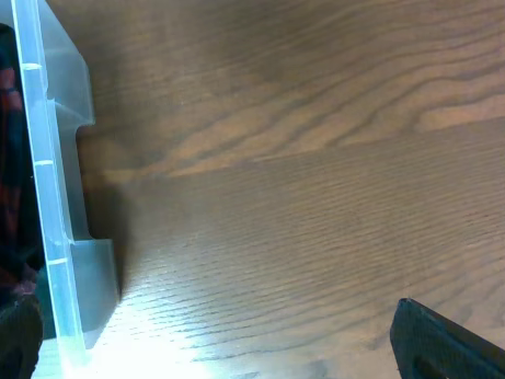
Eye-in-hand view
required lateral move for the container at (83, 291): left
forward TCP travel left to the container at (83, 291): 4 in
